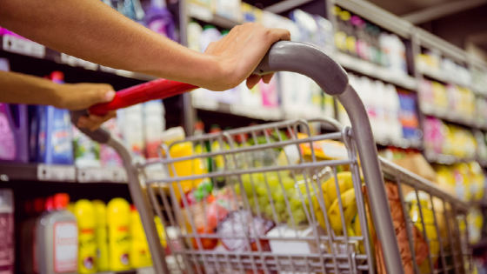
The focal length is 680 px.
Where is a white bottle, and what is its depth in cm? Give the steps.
Location: (153, 127)
Opposite edges: (151, 157), (156, 100)
Size in pixels = √((156 - 151)² + (157 - 100)²) = 57 px
Real size ≈ 19.7 cm
Depth = focal length × real size / size in pixels = 680 × 19.7 / 57 = 235.0 cm
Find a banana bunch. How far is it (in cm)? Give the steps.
Location: (335, 203)
Opposite edges: (335, 233), (341, 172)
Size in pixels = √((341 - 335)² + (233 - 172)²) = 61 px
Real size ≈ 12.9 cm
Depth = focal length × real size / size in pixels = 680 × 12.9 / 61 = 143.8 cm
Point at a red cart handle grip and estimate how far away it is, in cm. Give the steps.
Location: (142, 95)
Opposite edges: (88, 110), (197, 87)
Size in pixels = √((197 - 88)² + (110 - 87)²) = 111 px
Real size ≈ 23.9 cm
Depth = focal length × real size / size in pixels = 680 × 23.9 / 111 = 146.4 cm
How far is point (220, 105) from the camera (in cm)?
249.2
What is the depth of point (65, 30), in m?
1.187
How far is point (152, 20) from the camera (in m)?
2.403
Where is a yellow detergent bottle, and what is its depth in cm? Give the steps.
Location: (182, 164)
Opposite edges: (174, 128), (189, 190)
Size in pixels = √((189 - 174)² + (190 - 128)²) = 64 px
Real size ≈ 20.3 cm
Depth = focal length × real size / size in pixels = 680 × 20.3 / 64 = 215.7 cm
